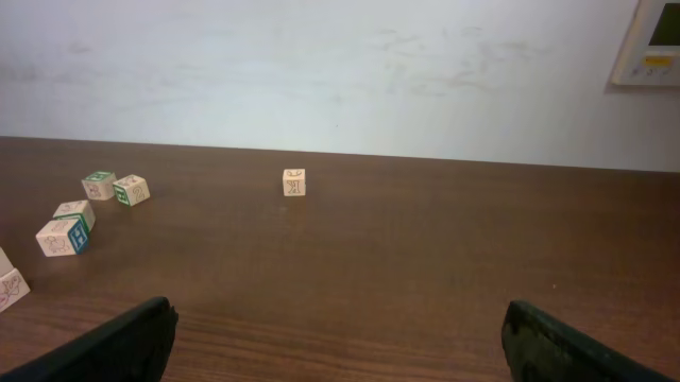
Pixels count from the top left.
Give me the range from the camera to the spot at pixel <194, 143>. [centimetres] Roughly is fine. Write numbers in words.
Sixty-six centimetres
Estimate, in the real 3D scene, the distance from the spot at pixel <379, 326> to the spot at pixel <338, 159>. [centimetres] Roughly is fine. Write numbers in words.
Thirty-five centimetres
Does the spot at pixel <379, 326> or the spot at pixel <99, 207> sit farther from the camera?
The spot at pixel <99, 207>
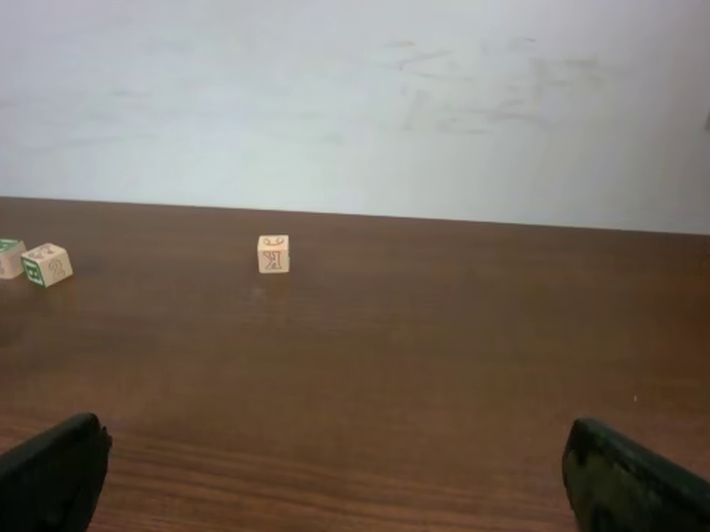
Give me the range from the camera to the spot at pixel <444, 111>. [centimetres] Roughly is fine. Write numbers in words.
Fifty-six centimetres
Estimate, in the real 3D scene, the distance from the spot at pixel <494, 192> to the spot at pixel <502, 76>. [centimetres] Roughly is fine. Write numbers in words.
Fourteen centimetres
Does the spot at pixel <422, 145> or the spot at pixel <154, 402> sit farther from the camera?
The spot at pixel <422, 145>
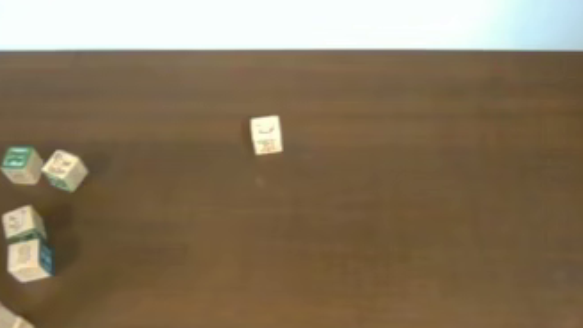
Give me the range from the camera to the spot at pixel <79, 186>. [centimetres] Roughly is fine. Write numbers in words.
Sixty-five centimetres
Estimate, in the real 3D scene, the distance from the spot at pixel <132, 264> to the spot at pixel <86, 262>. [centimetres] Roughly is fine. Write numbers in words.
Five centimetres
Does the spot at pixel <289, 75> or the spot at pixel <526, 259> sit farther from the camera?
The spot at pixel <289, 75>
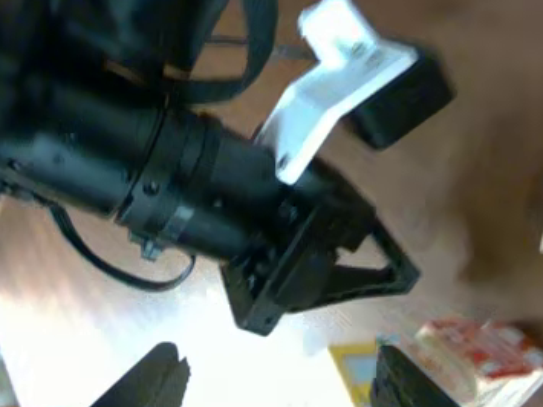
Give me the range from the camera to the spot at pixel <214, 202>. [centimetres] Roughly is fine. Write numbers in words.
Twenty centimetres
Estimate, in the real 3D scene, the distance from the spot at pixel <117, 208> to the spot at pixel <193, 188>. [centimetres] Roughly is fine. Write numbers in words.
Three centimetres
Does the spot at pixel <193, 188> or the spot at pixel <279, 332> sit farther from the camera?
The spot at pixel <279, 332>
